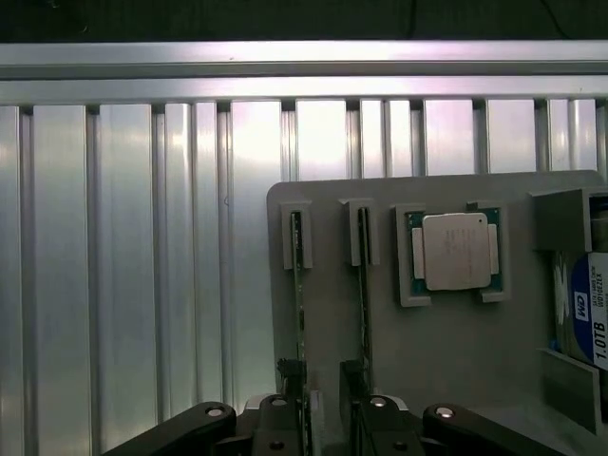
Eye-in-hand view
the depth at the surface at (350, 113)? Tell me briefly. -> The surface at (350, 113) has a depth from the camera of 9.3 in.
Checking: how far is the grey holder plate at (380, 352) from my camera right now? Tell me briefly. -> The distance between the lens and the grey holder plate at (380, 352) is 8.7 in.
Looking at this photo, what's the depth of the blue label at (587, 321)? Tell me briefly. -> In this image, the depth of the blue label at (587, 321) is roughly 7.7 in.
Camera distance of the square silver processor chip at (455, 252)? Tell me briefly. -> The distance between the lens and the square silver processor chip at (455, 252) is 8.2 in.
